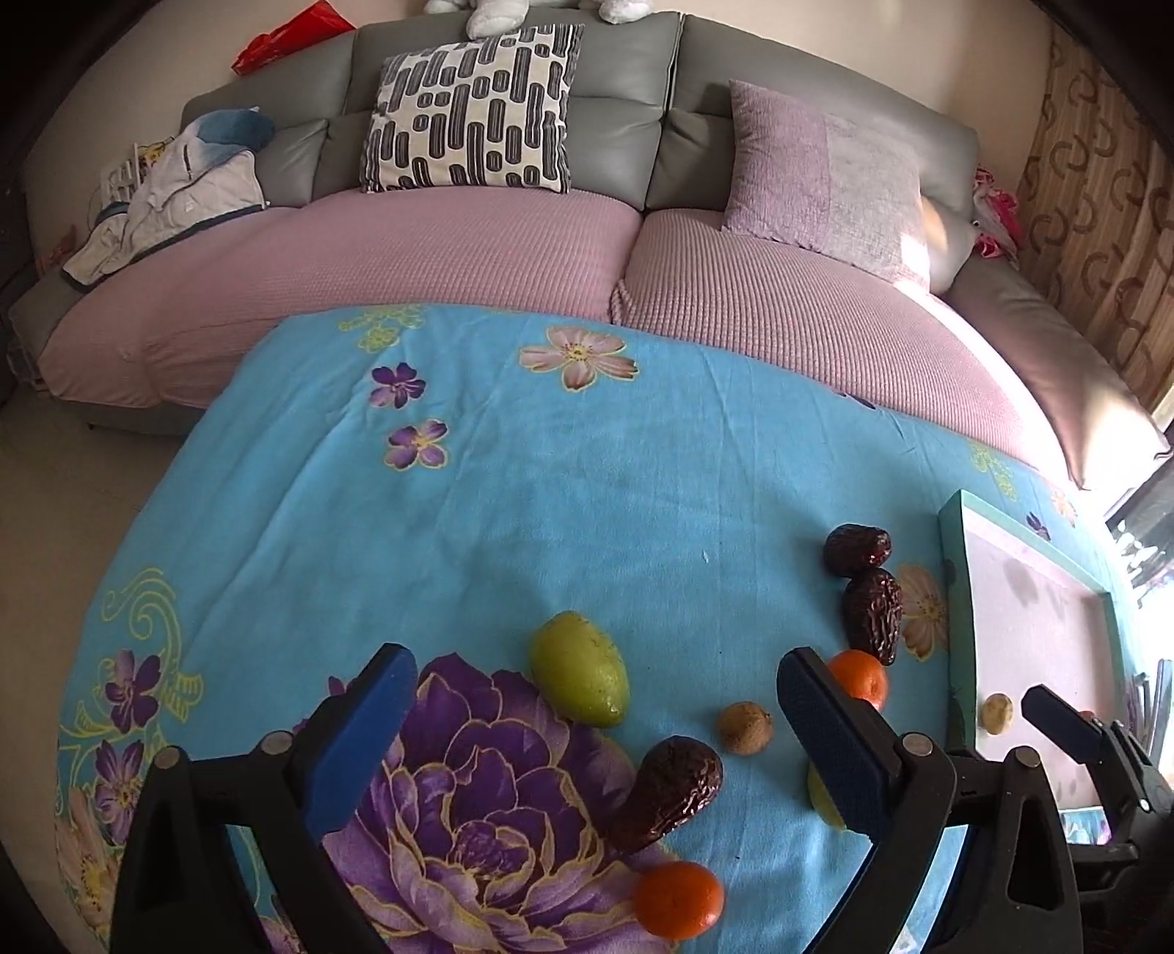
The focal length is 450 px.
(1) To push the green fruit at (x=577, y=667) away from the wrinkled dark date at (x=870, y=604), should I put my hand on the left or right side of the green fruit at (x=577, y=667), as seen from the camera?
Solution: Right.
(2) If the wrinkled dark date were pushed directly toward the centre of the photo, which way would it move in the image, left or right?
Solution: Left.
